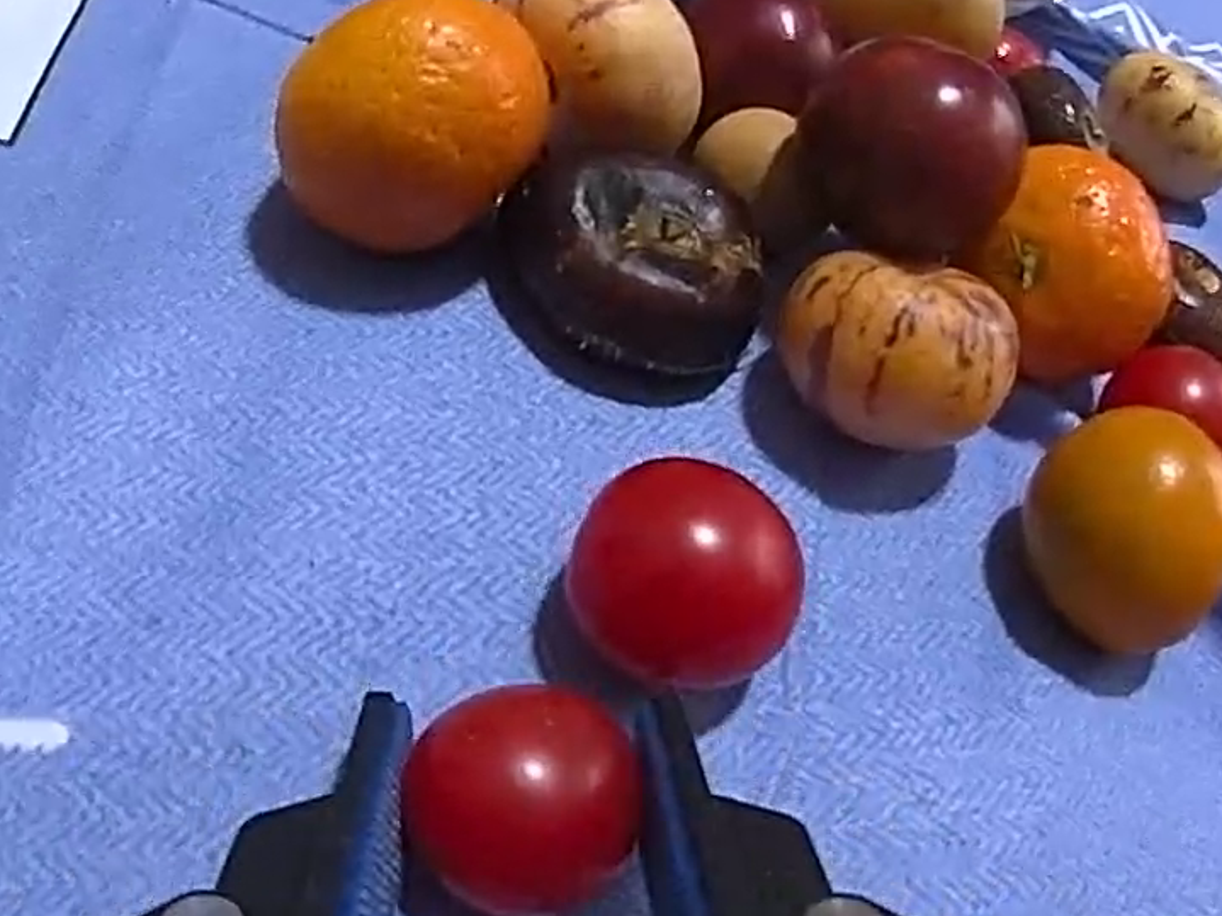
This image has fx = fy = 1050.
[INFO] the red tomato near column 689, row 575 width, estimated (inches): 1
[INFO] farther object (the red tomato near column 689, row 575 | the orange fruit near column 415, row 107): orange fruit
